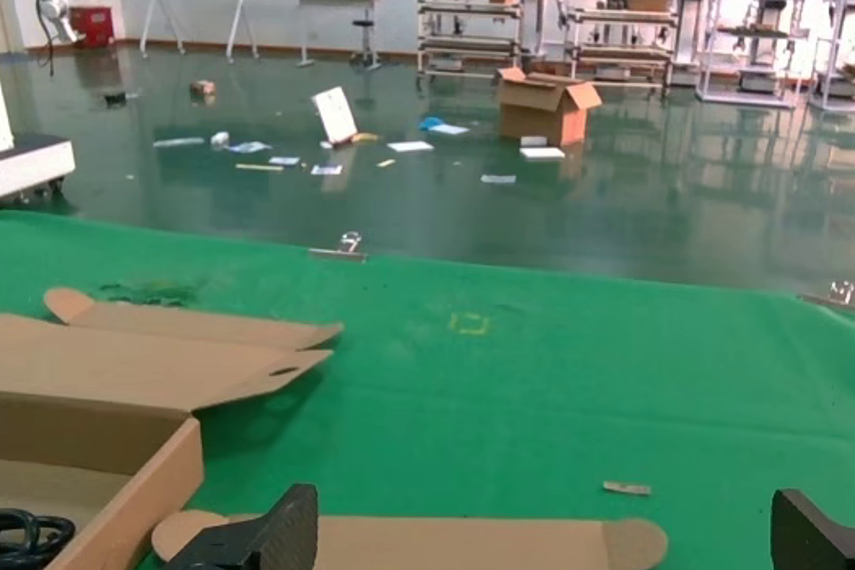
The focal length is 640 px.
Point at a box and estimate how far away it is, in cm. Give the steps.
Position in the image: (544, 105)
Edge pixels: (498, 100), (585, 116)
Size in pixels = √((585 - 498)² + (116 - 100)²) = 88 px
Real size ≈ 60.6 cm
Depth = focal length × real size / size in pixels = 640 × 60.6 / 88 = 440.7 cm
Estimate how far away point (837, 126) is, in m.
4.998
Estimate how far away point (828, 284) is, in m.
2.670
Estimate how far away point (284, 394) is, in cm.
53.2
